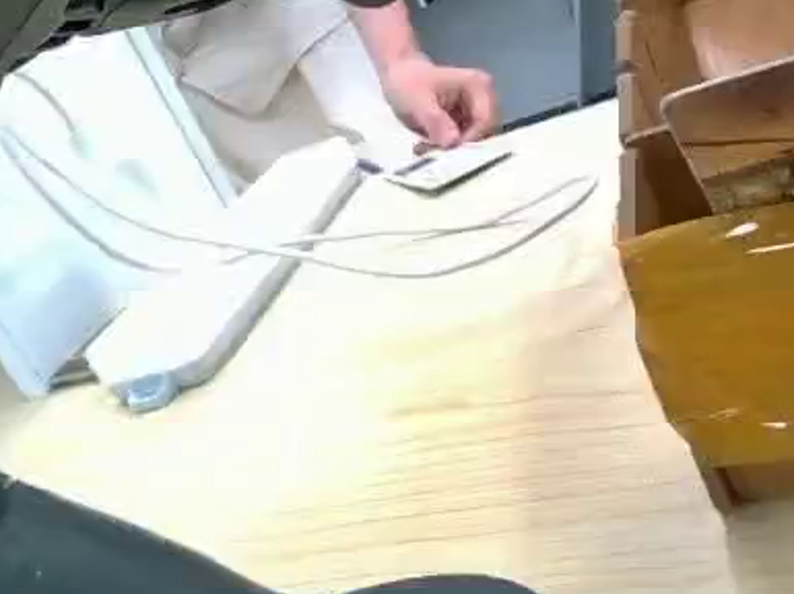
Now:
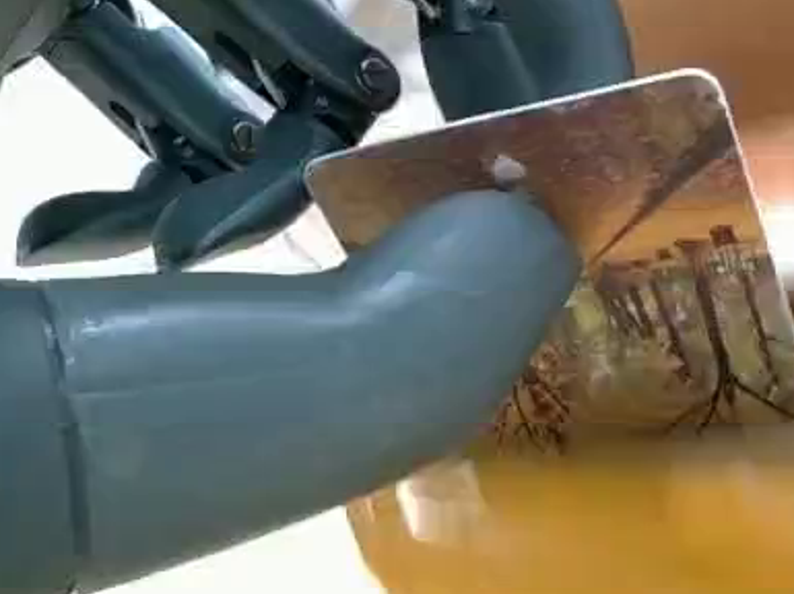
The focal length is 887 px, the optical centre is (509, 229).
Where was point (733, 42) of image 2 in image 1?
out of view
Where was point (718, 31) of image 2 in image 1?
out of view
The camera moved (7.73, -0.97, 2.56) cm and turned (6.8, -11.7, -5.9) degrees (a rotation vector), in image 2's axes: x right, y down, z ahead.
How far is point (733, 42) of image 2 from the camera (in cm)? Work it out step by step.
In image 1: out of view, so can't triangulate
Estimated depth ≈ 22.8 cm
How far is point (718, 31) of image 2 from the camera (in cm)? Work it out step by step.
In image 1: out of view, so can't triangulate
Estimated depth ≈ 22.8 cm
